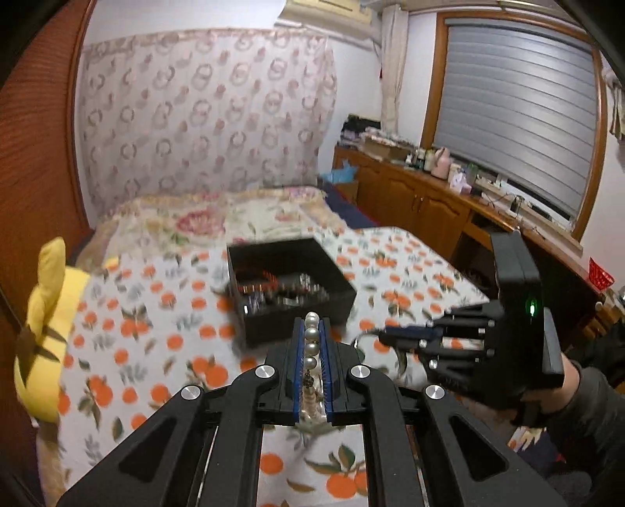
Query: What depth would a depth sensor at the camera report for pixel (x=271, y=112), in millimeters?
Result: 1759 millimeters
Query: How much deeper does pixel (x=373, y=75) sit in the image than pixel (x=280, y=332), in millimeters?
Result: 1594 millimeters
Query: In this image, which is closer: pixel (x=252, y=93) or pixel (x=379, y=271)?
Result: pixel (x=379, y=271)
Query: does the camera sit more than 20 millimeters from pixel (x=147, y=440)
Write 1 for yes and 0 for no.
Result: 1
